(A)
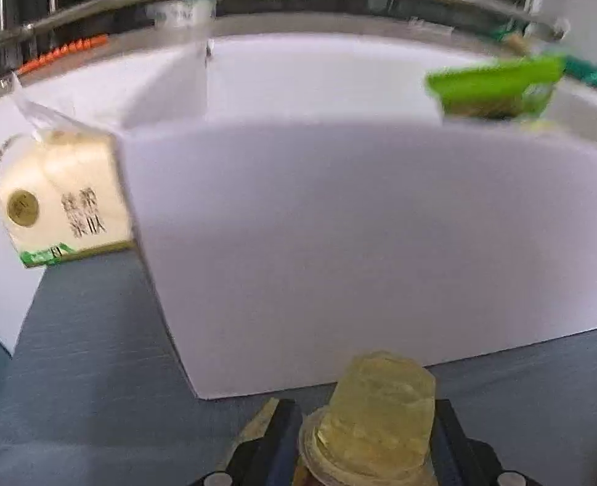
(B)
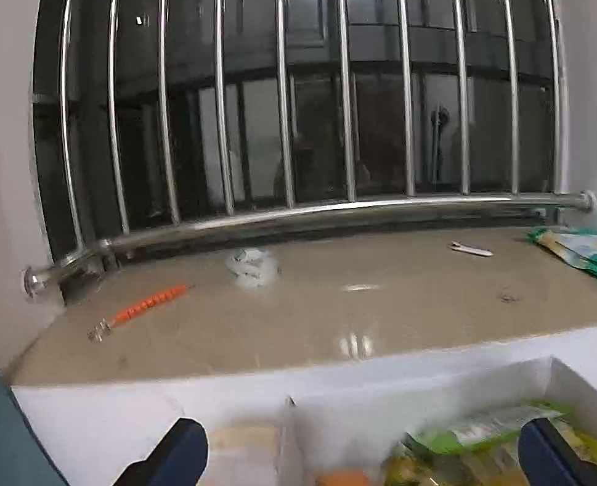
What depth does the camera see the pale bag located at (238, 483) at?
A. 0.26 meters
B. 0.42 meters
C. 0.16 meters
A
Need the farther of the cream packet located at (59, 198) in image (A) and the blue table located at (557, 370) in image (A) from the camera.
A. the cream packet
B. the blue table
A
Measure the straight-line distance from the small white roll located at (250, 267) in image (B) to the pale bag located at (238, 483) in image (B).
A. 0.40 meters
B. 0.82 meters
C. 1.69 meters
A
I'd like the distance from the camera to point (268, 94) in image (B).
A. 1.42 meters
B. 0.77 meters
B
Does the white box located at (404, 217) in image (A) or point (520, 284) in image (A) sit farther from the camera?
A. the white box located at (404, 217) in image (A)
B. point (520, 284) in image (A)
B
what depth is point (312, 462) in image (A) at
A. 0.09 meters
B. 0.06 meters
A
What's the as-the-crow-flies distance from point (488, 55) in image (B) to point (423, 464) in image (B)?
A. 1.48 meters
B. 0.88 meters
B
